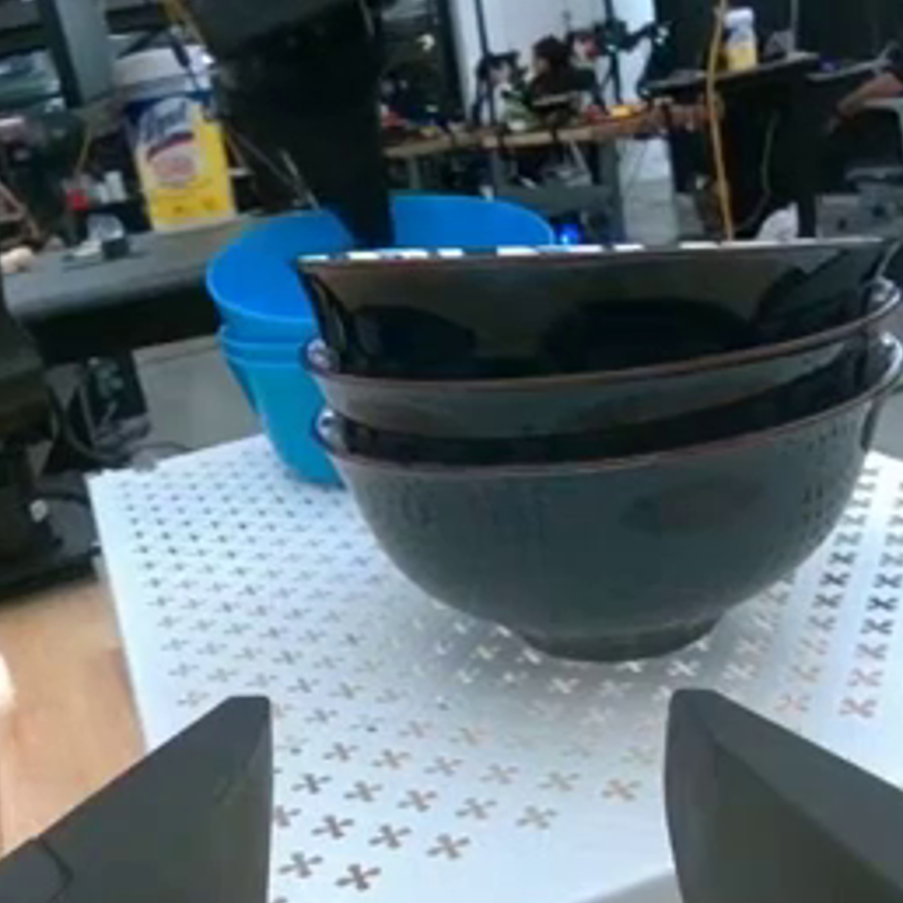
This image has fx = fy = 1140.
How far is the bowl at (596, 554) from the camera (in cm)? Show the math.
True span ~ 8.8 cm
Edges: (383, 549), (852, 491)
Span in the image = sqrt((852 - 383)**2 + (549 - 491)**2) = 473 px
Depth = focal length * true span / span in the image = 1140 * 8.8 / 473 = 21.2 cm
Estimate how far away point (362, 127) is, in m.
0.40
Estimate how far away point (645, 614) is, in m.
0.21
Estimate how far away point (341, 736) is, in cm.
23.3
